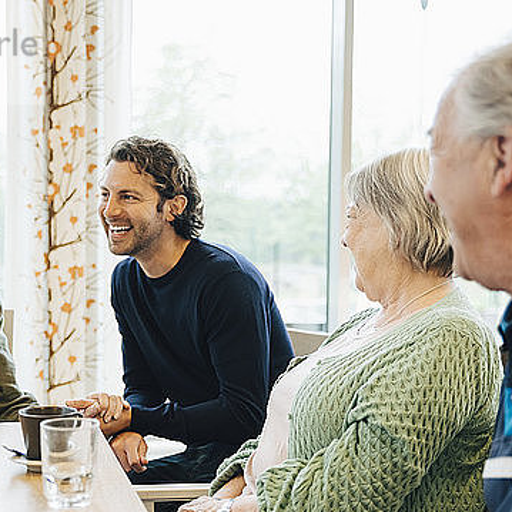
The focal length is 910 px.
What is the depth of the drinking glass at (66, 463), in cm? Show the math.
Opposite edges: (69, 417), (69, 509)
Actual span ≈ 13.3 cm
Span in pixels = 509 − 417 = 92 px
Depth = focal length × actual span ÷ span in pixels = 910 × 13.3 ÷ 92 = 131.6 cm
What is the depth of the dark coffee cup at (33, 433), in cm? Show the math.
Opposite edges: (18, 415), (82, 415)
Actual span ≈ 10.7 cm
Span in pixels = 82 − 18 = 64 px
Depth = focal length × actual span ÷ span in pixels = 910 × 10.7 ÷ 64 = 152.1 cm
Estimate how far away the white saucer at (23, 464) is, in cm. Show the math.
Opposite edges: (9, 458), (41, 466)
Actual span ≈ 5.5 cm
Span in pixels = √((41 − 9)² + (466 − 458)²) = 33 px
Depth = focal length × actual span ÷ span in pixels = 910 × 5.5 ÷ 33 = 151.7 cm
